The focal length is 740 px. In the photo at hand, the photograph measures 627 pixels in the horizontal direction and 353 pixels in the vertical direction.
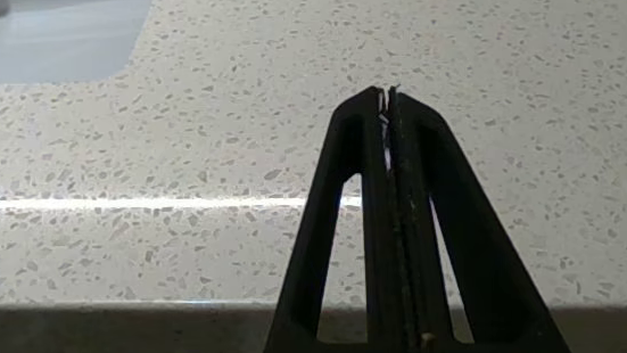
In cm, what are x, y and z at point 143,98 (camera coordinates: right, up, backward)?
(-7.4, 3.5, -32.3)

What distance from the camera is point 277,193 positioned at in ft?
0.91

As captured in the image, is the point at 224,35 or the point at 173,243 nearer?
the point at 173,243

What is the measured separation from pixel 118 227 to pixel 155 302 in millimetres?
39

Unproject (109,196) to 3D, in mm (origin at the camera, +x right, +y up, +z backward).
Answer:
(-77, -7, -281)

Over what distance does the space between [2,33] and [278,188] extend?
440mm

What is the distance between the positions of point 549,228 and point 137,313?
0.14m

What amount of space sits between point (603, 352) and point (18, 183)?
0.23m

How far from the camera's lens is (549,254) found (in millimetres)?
248

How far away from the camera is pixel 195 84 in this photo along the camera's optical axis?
0.33 metres

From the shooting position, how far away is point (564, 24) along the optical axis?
1.108ft

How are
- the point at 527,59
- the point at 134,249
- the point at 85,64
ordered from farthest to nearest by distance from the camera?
the point at 85,64
the point at 527,59
the point at 134,249

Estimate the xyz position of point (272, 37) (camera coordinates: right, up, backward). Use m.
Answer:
(-0.019, 0.067, -0.349)

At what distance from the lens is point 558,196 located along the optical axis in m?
0.27

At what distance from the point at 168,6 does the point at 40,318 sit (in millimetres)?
187

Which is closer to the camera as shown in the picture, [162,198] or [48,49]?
[162,198]

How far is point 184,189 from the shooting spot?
28.1cm

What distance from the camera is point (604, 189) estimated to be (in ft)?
0.87

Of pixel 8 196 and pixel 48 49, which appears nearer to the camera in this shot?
pixel 8 196

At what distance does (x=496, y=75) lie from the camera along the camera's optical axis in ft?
1.03

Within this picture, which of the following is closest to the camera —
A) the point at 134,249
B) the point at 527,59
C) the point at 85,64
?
the point at 134,249

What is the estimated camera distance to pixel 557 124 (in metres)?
0.29

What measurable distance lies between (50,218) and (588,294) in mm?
192
